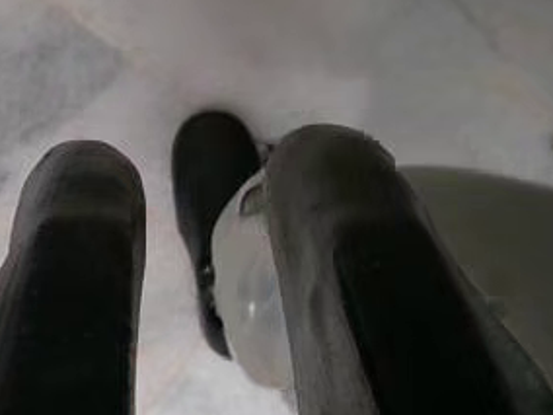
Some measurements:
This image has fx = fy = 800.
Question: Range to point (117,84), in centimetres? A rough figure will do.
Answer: about 63 cm

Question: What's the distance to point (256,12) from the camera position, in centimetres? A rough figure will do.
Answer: about 64 cm

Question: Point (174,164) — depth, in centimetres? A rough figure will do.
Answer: about 64 cm

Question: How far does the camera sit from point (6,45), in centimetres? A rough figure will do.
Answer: about 61 cm

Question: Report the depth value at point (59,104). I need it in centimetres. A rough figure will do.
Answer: about 63 cm

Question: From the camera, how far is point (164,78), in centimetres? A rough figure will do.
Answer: about 64 cm

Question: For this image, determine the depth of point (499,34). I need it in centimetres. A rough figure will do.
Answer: about 67 cm

